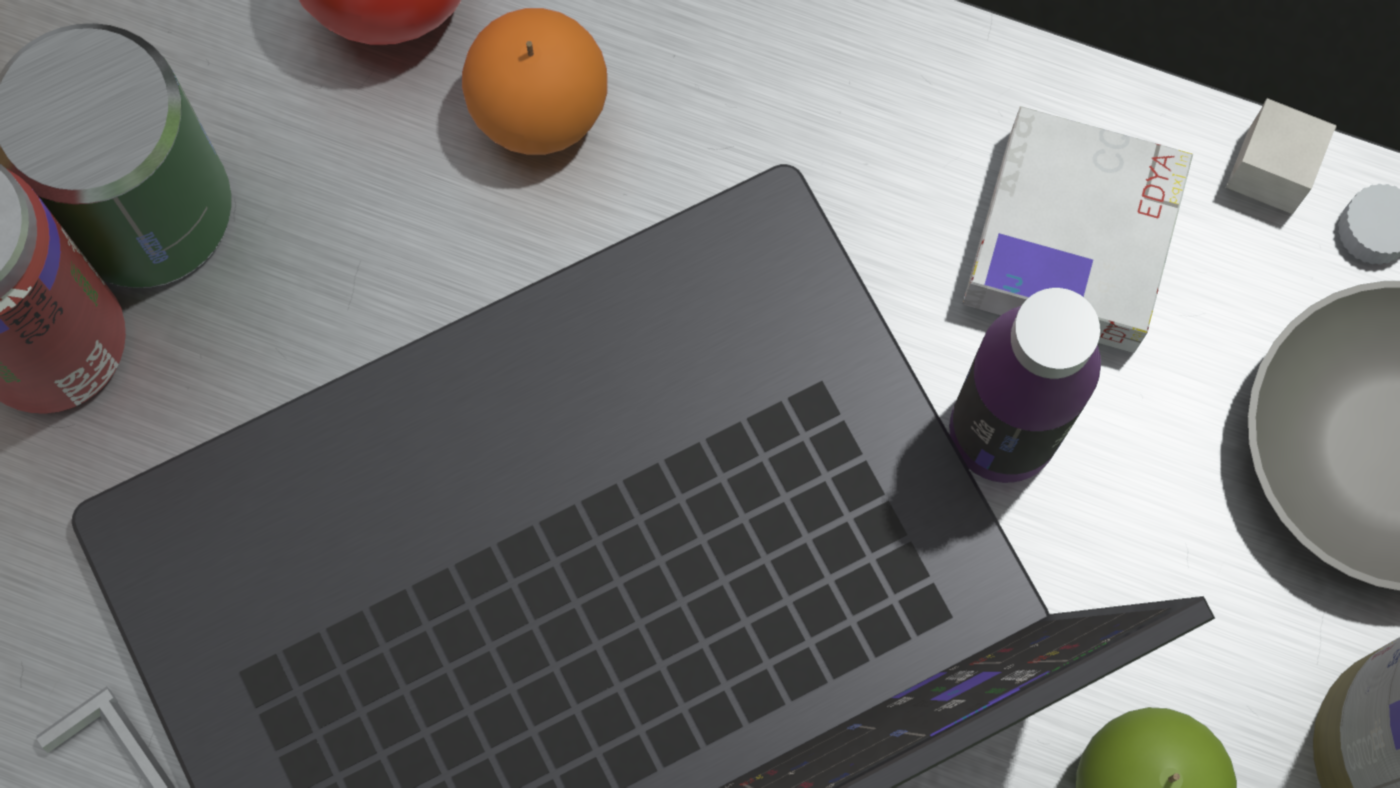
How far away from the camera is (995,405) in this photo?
2.815ft

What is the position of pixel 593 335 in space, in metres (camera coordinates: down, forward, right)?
(-0.024, 0.951, -0.044)

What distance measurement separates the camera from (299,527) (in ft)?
3.046

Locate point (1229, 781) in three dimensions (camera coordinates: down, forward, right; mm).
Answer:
(147, 869, 201)

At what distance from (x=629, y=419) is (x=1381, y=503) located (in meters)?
0.311

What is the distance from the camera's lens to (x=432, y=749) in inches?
35.62

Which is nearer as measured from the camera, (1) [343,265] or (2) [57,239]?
(2) [57,239]

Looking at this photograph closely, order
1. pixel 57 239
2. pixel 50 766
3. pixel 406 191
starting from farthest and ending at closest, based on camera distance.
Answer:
1. pixel 406 191
2. pixel 50 766
3. pixel 57 239

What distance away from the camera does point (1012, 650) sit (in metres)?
0.847

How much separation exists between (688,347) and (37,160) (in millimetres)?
268

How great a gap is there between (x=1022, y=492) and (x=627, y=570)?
0.167 meters

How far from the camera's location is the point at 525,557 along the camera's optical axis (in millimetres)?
925

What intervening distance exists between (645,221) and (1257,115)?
26.4 centimetres

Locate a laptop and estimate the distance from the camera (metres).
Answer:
(601, 546), 0.927 metres

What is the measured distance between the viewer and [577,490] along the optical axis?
933 millimetres

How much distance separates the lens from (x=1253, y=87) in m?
1.589

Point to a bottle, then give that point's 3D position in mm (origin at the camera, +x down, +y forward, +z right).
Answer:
(1027, 386), at (-3, 838, 120)

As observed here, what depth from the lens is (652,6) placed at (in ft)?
3.295

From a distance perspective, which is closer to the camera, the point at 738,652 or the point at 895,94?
the point at 738,652
